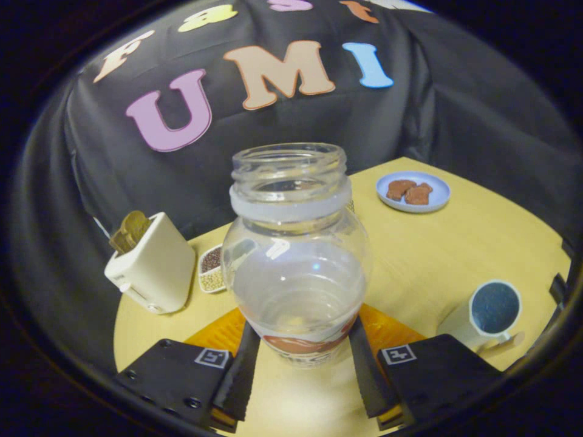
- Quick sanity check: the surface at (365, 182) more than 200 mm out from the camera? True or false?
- True
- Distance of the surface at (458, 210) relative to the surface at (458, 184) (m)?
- 0.160 m
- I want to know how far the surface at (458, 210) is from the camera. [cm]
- 33.7 cm
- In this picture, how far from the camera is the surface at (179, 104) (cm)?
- 43.8 cm
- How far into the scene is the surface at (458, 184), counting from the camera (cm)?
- 41.9 cm
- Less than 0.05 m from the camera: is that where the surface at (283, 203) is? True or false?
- False
